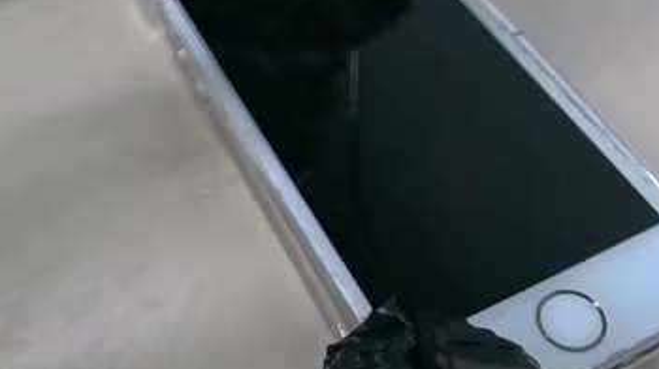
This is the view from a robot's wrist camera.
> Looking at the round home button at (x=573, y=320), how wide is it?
1 cm or so.
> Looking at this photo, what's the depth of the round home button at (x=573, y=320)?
I'd estimate 11 cm.
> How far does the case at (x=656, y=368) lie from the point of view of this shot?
11 cm.
